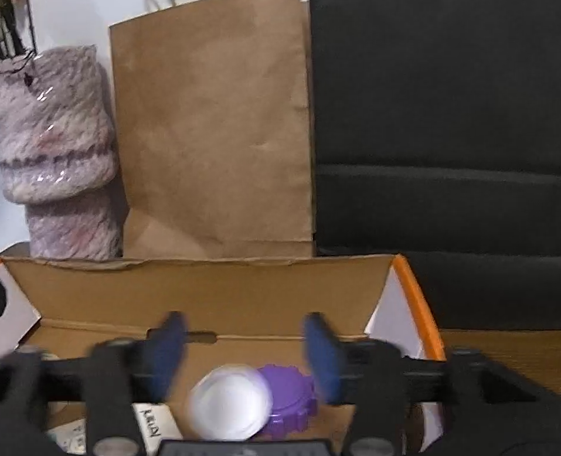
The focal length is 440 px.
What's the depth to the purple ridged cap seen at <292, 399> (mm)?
243 millimeters from the camera.
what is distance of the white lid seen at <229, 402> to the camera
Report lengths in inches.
I'd say 9.0 inches.
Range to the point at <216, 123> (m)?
Estimated at 0.366 meters.
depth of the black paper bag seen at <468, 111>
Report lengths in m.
The camera is 0.274 meters from the black paper bag seen at <468, 111>.
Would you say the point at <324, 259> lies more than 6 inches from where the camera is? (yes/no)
Yes.
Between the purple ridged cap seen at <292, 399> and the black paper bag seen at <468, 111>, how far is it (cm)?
About 22.0 centimeters apart.
